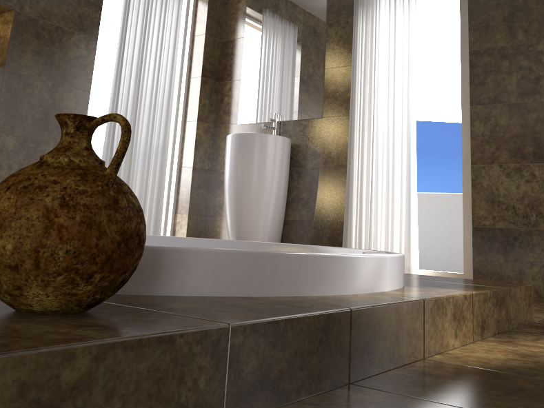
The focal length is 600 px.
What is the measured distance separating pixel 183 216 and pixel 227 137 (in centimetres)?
81

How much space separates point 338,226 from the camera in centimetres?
404

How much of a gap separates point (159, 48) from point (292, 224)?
1579 mm

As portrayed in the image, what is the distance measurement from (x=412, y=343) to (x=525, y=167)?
2.38 meters

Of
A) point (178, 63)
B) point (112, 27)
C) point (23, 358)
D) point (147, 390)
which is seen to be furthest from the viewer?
point (112, 27)

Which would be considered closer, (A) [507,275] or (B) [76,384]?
(B) [76,384]

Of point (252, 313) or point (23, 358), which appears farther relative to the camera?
point (252, 313)

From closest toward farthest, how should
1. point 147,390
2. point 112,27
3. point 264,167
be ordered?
point 147,390
point 264,167
point 112,27

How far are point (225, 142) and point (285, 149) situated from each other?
0.77 metres

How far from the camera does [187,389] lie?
2.55 feet

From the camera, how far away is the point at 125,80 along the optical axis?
400 cm

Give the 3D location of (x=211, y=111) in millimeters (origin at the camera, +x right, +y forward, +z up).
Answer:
(-488, 4742, 739)

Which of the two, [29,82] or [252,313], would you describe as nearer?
[252,313]

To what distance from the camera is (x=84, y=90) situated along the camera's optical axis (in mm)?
3772

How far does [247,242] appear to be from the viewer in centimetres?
275

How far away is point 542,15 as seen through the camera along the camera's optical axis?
3320mm

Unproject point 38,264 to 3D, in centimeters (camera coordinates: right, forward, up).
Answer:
(-29, 76, -7)

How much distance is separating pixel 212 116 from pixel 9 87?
171 cm

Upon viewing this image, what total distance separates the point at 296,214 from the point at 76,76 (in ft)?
5.70

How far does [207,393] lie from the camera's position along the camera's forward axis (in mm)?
807

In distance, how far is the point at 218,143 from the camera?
15.5 ft

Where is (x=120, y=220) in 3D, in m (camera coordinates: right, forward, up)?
(-0.20, 0.81, -0.02)

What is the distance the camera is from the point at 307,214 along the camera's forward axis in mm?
4191
